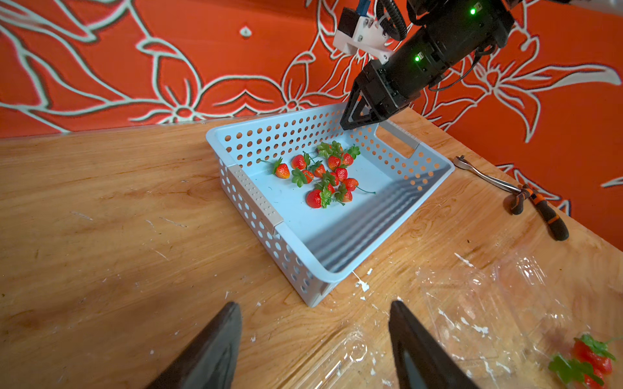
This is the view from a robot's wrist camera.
Question: Camera-to-surface at (112, 366) range?
Answer: The z-distance from the camera to the surface at (112, 366) is 16.4 centimeters.

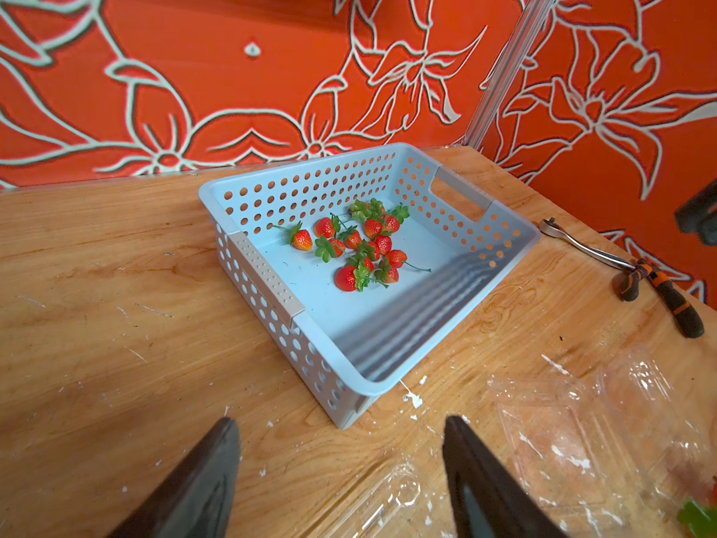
Question: Camera-to-surface at (253, 149) range?
Answer: The z-distance from the camera to the surface at (253, 149) is 45.2 centimeters.

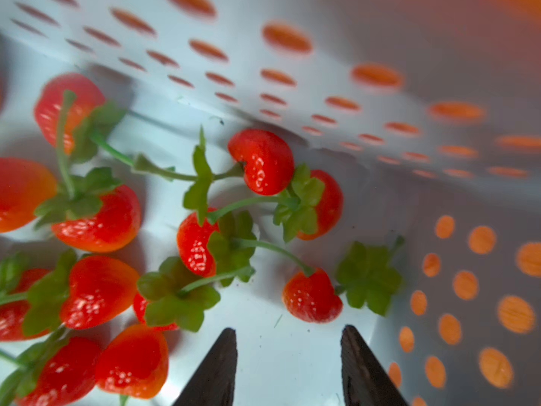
Question: Camera-to-surface at (363, 398) range?
Answer: The z-distance from the camera to the surface at (363, 398) is 7.0 centimeters.

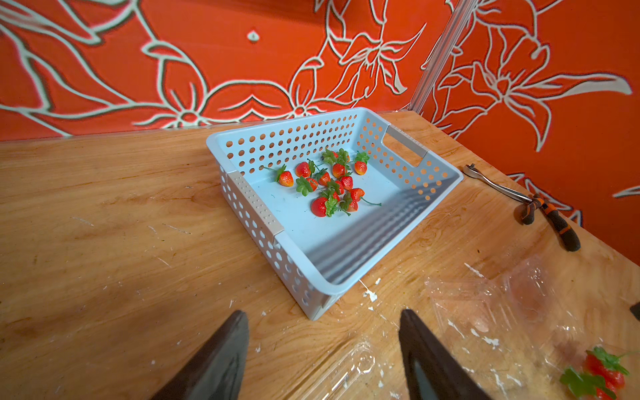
Question: Camera-to-surface at (391, 40) range?
Answer: The z-distance from the camera to the surface at (391, 40) is 55.8 centimeters.

